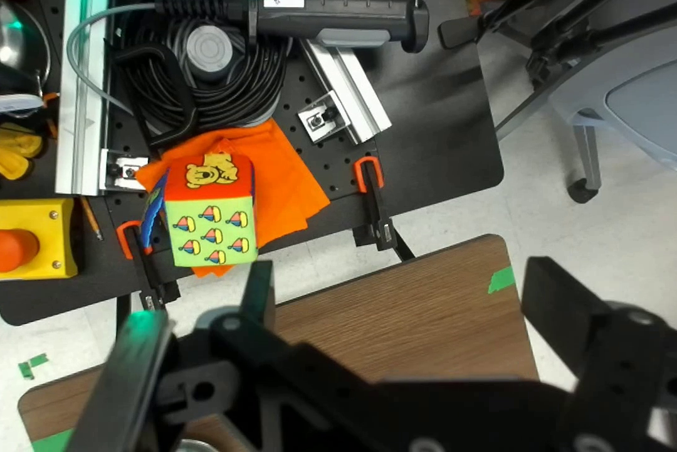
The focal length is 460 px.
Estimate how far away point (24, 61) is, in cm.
45.0
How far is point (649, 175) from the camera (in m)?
1.436
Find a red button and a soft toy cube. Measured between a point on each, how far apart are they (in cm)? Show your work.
Red button: at (7, 250), depth ≈ 43.0 cm
Soft toy cube: at (211, 213), depth ≈ 41.7 cm
Offset across the image ≈ 19.6 cm
Depth offset = 43.0 - 41.7 = 1.3 cm
Total distance = √(offset across the image² + depth offset²) = √(19.6² + 1.3²) = 19.6 cm
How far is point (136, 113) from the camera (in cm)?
46.7
